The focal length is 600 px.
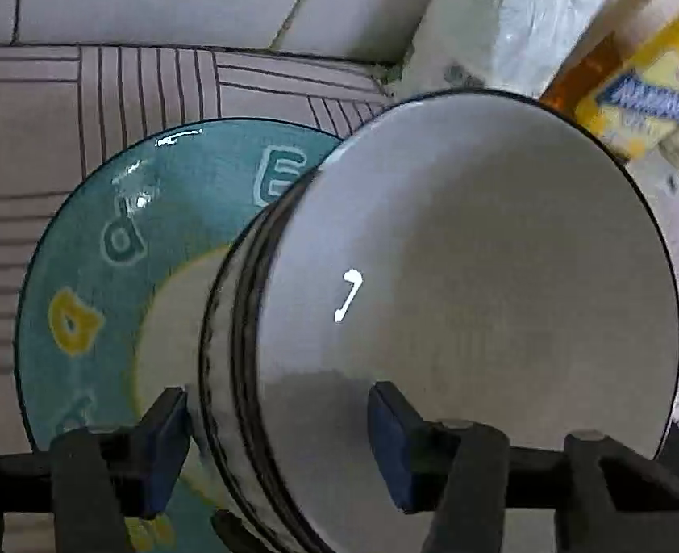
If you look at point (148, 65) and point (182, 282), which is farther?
point (148, 65)

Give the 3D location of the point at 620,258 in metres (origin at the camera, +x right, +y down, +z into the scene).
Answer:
(0.081, -0.005, 0.160)

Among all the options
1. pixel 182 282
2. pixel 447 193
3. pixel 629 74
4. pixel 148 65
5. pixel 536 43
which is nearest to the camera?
pixel 447 193

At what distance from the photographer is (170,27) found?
298 millimetres

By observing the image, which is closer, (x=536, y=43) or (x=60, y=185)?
(x=60, y=185)

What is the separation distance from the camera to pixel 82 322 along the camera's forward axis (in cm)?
20.0

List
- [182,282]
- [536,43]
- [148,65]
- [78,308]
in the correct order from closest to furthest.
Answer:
[78,308]
[182,282]
[148,65]
[536,43]

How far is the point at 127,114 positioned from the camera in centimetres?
27.4

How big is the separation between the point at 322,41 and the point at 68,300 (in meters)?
0.234

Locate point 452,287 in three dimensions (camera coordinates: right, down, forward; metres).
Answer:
(0.033, 0.003, 0.175)

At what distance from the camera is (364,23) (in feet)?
1.132

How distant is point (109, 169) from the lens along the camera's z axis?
20.9 centimetres

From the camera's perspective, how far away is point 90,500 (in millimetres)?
74

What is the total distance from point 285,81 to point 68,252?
180 mm

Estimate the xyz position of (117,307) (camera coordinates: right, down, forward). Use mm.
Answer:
(-83, 12, 214)

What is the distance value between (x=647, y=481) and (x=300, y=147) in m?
0.207

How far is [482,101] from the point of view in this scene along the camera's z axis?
0.456ft

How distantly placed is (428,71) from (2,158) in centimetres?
23.9

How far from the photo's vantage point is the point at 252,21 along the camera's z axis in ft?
1.037

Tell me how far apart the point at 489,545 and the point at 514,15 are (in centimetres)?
29.7

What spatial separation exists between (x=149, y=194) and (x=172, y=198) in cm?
1.0

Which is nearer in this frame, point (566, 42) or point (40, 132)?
point (40, 132)

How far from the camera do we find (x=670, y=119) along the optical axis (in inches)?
15.06
